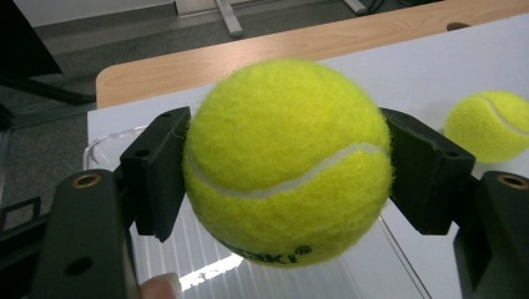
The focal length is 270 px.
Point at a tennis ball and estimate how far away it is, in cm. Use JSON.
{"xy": [287, 165], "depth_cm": 5.6}
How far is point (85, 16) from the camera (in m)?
1.537
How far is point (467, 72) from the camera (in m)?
0.341
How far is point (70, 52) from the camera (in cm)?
140.4
